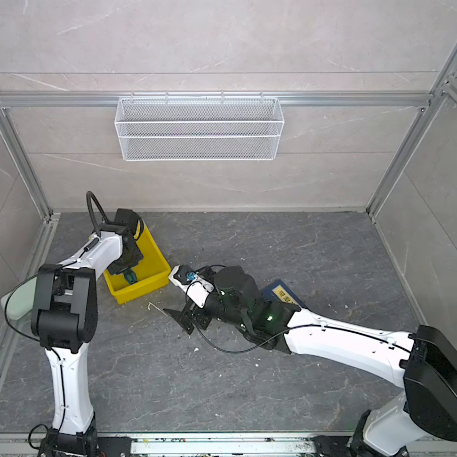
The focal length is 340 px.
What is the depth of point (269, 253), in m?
1.120
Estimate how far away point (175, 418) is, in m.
0.799
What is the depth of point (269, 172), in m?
1.159
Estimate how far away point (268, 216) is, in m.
1.222
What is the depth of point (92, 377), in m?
0.861
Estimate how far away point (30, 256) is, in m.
1.166
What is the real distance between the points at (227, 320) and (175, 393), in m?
0.300
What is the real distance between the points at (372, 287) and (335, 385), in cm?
34.1
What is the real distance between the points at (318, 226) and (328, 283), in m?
0.236
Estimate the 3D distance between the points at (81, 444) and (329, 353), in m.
0.481
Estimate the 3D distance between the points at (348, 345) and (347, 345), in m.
0.002
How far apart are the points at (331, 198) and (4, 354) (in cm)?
114.8
